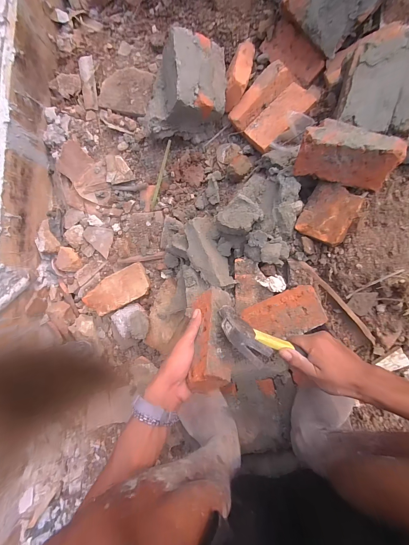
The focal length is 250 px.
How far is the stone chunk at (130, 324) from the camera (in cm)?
65.9
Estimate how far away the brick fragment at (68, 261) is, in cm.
72.7
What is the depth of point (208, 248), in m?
0.527
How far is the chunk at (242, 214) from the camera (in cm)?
51.4
